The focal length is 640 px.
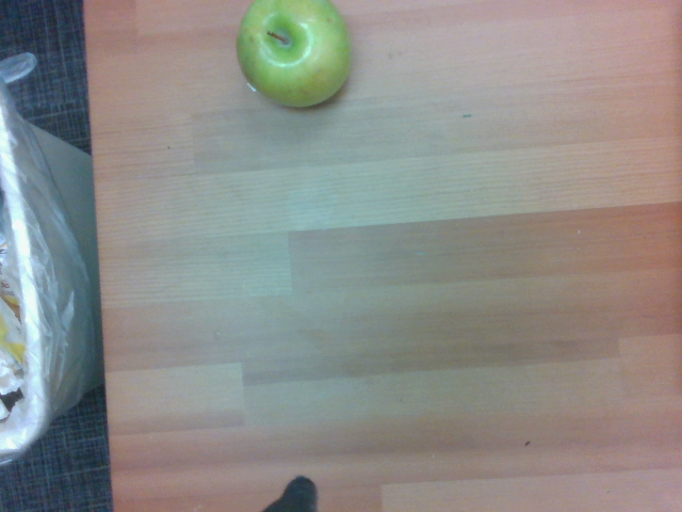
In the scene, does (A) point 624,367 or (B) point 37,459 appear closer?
(A) point 624,367

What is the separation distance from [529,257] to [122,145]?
29.1 cm

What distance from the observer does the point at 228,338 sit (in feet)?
1.471

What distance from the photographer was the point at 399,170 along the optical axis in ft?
1.460

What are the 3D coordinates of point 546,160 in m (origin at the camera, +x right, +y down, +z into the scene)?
(0.140, -0.066, 0.443)

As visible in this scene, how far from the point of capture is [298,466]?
0.448 m

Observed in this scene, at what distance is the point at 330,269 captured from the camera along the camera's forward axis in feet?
1.463

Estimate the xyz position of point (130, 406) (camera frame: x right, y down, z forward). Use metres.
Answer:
(-0.146, 0.104, 0.452)

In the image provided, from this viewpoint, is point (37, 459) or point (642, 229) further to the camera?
point (37, 459)

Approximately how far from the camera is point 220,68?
44.8 centimetres

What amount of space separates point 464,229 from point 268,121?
155mm

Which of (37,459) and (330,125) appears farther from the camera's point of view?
(37,459)

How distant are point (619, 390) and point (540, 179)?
0.502ft

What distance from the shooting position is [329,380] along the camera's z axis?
447 mm

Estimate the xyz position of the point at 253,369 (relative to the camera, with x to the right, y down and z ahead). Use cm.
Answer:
(-6.1, 7.8, 44.8)

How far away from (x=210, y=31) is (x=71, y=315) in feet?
0.912

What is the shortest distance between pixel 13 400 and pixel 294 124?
33.7 centimetres

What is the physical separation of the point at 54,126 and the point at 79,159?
41.2cm

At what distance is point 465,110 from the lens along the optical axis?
444 mm

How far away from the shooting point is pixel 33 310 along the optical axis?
52.5 cm

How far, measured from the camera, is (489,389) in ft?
1.457
